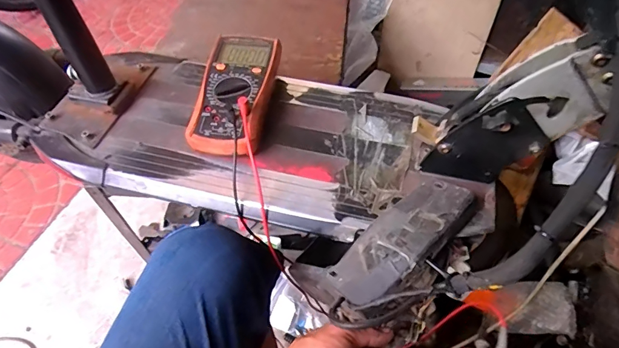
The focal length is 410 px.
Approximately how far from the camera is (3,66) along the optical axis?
1.822 ft

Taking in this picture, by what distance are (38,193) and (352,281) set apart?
0.972 metres

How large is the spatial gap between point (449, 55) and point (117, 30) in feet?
3.790

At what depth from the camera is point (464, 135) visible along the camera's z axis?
1.343 feet

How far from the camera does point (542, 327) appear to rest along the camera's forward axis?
2.430 ft

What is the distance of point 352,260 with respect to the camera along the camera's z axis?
41.2cm

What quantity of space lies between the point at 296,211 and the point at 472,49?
2.334 ft

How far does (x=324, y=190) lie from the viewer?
0.462 meters

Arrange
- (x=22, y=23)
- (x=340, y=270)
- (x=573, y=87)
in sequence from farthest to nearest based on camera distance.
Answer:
1. (x=22, y=23)
2. (x=340, y=270)
3. (x=573, y=87)

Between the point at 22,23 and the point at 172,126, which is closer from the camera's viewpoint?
the point at 172,126

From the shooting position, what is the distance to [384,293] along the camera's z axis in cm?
38.8

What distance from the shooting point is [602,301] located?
0.717 m

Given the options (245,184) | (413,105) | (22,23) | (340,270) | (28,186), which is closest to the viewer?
(340,270)

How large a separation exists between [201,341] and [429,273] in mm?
240

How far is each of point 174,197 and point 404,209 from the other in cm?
25.5

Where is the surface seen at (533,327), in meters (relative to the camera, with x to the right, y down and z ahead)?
(0.405, 0.278, 0.744)

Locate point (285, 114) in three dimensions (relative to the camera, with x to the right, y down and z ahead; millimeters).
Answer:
(-32, -79, 541)

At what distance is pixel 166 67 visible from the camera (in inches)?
23.49

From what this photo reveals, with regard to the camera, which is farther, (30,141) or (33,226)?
(33,226)

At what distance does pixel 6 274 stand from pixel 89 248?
0.544 feet

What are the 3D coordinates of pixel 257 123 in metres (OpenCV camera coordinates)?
(-0.063, -0.060, 0.491)

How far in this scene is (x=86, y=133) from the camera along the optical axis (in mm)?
511

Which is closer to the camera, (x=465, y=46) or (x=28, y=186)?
(x=465, y=46)
